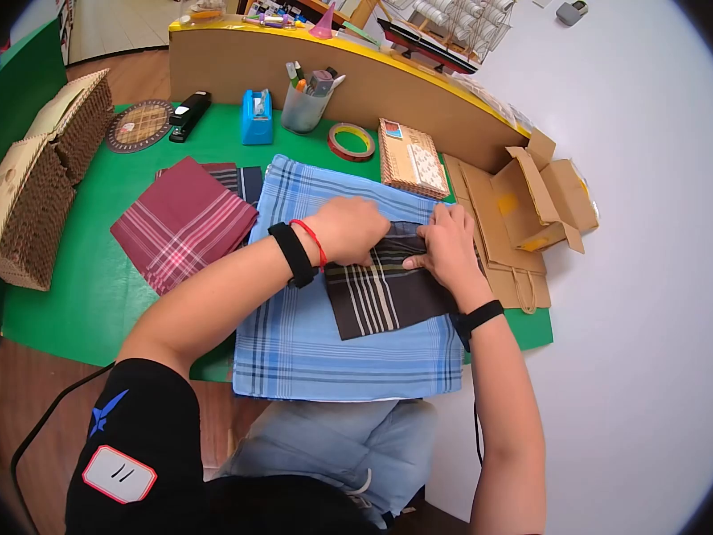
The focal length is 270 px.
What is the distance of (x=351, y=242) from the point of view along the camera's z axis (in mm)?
295

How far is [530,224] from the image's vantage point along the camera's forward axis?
21.92 inches

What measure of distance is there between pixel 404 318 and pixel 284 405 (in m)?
0.31

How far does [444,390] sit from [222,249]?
1.289 feet

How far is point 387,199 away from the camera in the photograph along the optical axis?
472mm

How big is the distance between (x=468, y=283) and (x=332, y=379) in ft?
0.72

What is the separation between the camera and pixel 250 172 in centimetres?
40.7

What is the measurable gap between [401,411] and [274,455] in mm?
347

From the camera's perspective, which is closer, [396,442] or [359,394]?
[359,394]

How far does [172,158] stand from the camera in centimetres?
35.9

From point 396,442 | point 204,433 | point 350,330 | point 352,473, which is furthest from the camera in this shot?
point 204,433

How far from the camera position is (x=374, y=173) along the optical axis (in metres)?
0.51

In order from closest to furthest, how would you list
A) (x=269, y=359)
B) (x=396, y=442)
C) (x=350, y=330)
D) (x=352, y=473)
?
(x=269, y=359) < (x=350, y=330) < (x=352, y=473) < (x=396, y=442)

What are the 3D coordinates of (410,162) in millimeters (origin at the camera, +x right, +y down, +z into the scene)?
(104, -203, 499)

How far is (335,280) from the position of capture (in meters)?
0.38

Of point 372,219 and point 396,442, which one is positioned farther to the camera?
point 396,442

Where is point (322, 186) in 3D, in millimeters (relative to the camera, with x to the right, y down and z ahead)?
(-56, -132, 432)

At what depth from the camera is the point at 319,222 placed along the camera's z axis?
11.09 inches

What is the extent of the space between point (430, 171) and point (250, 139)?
34.4cm

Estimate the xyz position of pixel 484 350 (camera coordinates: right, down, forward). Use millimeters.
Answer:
(161, 104, 307)

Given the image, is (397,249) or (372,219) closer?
(372,219)

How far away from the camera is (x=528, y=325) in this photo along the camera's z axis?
0.56 metres

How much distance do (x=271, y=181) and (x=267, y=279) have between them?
0.20 metres
